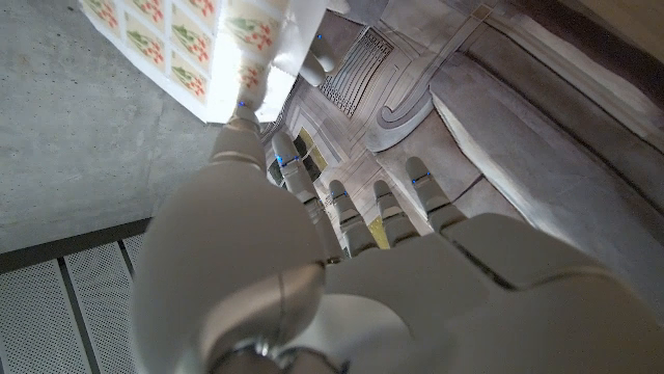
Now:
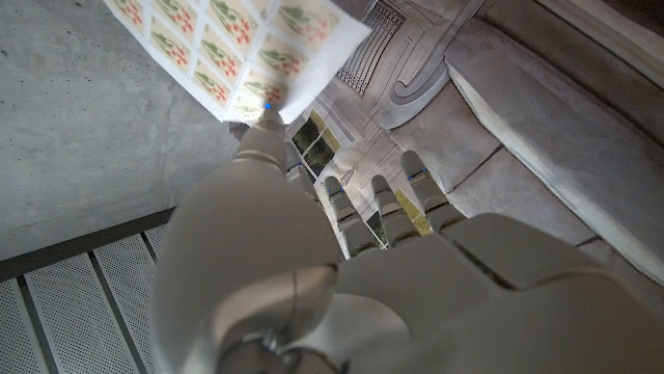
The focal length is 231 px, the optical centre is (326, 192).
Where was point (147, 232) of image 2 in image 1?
[126, 240]
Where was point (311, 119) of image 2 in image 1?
[300, 137]
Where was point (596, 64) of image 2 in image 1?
[569, 104]
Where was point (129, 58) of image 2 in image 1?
[120, 64]
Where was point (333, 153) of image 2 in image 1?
[320, 171]
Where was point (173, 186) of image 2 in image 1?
[158, 194]
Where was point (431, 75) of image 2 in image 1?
[416, 102]
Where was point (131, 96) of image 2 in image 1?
[119, 101]
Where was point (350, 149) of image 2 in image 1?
[336, 168]
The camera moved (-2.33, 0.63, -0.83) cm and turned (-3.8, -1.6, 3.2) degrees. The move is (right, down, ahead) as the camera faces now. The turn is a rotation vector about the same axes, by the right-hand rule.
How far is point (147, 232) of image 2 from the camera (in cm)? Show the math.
Match in image 1: (126, 240)
Lens distortion: small
With the camera's turn undone = (126, 240) rotated by (3.8, 1.6, -3.2) degrees = (142, 234)
Disparity in x = 142 - 147 = -5 px, too small to triangulate
Depth by eye ≈ 116.9 cm
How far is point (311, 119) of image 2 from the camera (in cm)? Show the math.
Match in image 1: (300, 137)
Lens distortion: small
With the camera's turn undone = (300, 137) rotated by (3.8, 1.6, -3.2) degrees = (303, 122)
Disparity in x = 303 - 311 = -8 px, too small to triangulate
Depth by eye ≈ 70.8 cm
